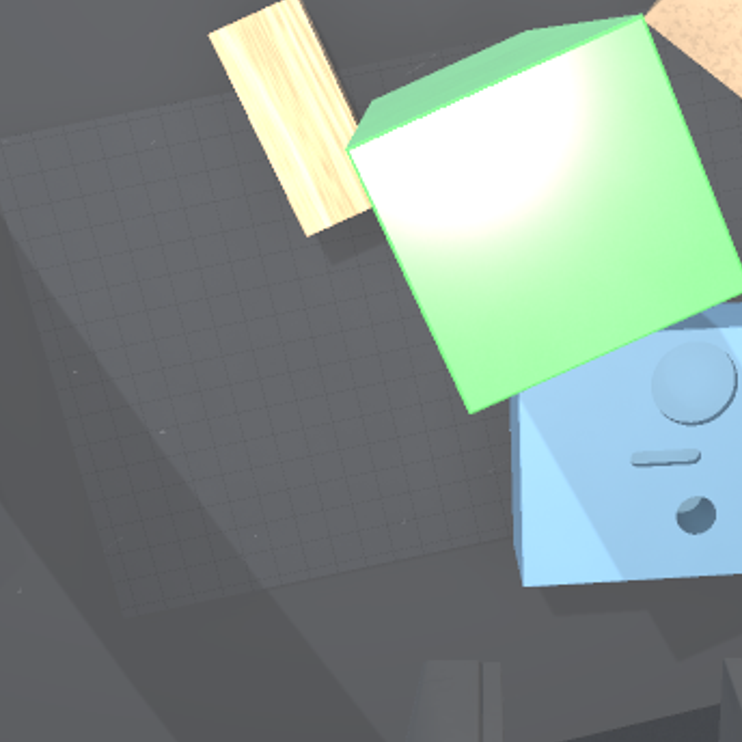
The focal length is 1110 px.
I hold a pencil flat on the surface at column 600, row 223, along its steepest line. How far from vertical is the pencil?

90 degrees

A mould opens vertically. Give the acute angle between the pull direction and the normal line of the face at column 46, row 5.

0 degrees

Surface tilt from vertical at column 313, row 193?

90 degrees

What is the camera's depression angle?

73 degrees

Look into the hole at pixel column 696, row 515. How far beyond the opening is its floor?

1in

